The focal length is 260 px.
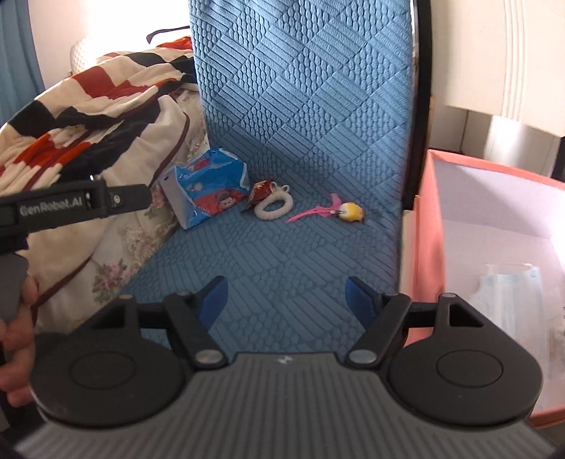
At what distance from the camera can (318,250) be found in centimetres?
35.5

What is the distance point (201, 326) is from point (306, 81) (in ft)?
1.197

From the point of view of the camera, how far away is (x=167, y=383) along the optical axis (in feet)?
0.148

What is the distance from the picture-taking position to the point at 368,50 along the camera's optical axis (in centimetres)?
28.0

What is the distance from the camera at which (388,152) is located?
0.352m

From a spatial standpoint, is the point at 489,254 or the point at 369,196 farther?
the point at 369,196

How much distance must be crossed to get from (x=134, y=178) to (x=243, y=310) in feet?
0.831

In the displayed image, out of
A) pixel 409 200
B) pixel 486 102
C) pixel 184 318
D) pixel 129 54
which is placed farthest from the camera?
pixel 129 54

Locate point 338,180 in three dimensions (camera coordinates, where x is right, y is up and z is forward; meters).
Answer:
(0.083, 0.072, 0.422)

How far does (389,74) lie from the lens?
11.32 inches

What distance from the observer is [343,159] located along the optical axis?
396 mm

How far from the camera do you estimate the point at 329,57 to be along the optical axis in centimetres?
30.7

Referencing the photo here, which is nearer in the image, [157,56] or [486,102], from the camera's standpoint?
[486,102]

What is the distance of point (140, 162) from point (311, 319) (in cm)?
33.6

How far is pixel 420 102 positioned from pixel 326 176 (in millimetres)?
194

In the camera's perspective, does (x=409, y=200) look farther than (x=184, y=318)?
Yes

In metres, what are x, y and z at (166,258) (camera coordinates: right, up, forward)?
(-0.189, -0.053, 0.377)

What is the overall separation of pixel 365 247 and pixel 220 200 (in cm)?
24.5

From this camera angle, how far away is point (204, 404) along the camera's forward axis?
0.041m

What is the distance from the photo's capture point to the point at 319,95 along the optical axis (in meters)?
0.348

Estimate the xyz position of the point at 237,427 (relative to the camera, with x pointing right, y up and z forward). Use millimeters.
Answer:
(-9, -37, 36)

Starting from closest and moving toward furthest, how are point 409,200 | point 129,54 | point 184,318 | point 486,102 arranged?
1. point 184,318
2. point 486,102
3. point 409,200
4. point 129,54

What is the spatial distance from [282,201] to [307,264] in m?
0.139
